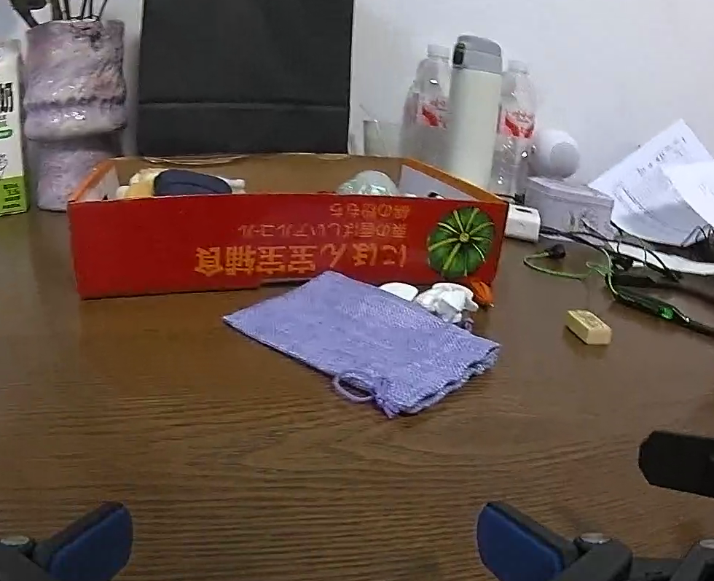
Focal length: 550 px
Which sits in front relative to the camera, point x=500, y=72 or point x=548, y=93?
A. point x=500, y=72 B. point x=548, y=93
A.
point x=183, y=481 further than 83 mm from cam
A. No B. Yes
B.
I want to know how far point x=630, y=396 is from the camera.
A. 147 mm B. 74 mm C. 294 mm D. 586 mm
C.
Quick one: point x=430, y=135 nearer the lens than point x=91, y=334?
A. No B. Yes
A.
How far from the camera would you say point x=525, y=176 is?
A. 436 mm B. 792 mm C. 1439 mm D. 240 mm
B.
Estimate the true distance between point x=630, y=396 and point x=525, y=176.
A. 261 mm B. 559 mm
B.
